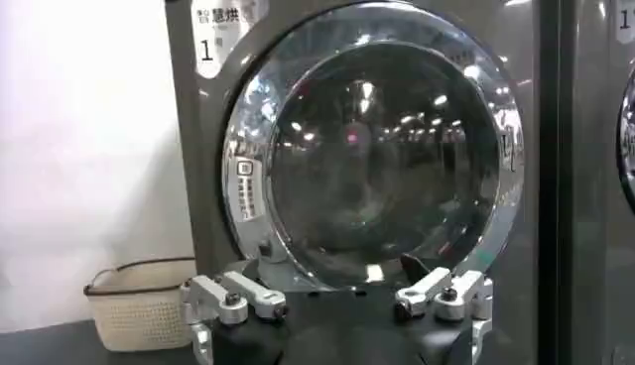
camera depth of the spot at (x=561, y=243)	68.6 cm
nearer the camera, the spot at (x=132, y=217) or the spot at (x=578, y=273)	The spot at (x=578, y=273)
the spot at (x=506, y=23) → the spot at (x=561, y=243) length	46.4 cm
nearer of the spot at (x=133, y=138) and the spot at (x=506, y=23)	The spot at (x=506, y=23)
